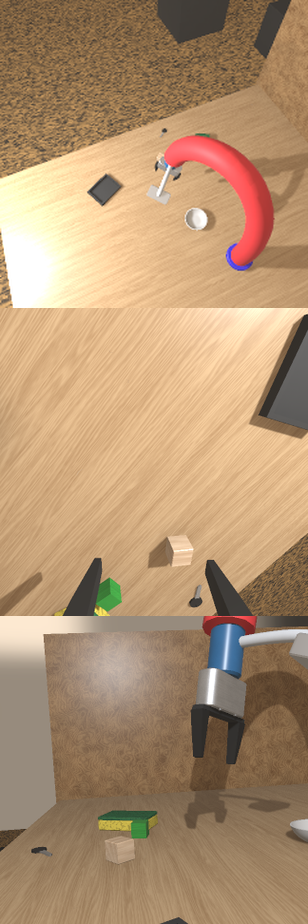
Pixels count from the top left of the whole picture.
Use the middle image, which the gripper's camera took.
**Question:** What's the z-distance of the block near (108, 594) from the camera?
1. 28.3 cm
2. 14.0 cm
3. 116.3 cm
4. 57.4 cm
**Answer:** 1

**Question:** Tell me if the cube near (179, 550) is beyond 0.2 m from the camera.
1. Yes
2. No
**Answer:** 1

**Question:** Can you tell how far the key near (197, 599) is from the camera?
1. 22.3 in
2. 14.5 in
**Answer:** 2

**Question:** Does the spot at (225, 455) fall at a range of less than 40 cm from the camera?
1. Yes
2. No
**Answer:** 1

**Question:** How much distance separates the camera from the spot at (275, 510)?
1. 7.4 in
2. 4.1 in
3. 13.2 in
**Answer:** 3

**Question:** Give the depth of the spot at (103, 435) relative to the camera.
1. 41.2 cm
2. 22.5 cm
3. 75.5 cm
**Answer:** 2

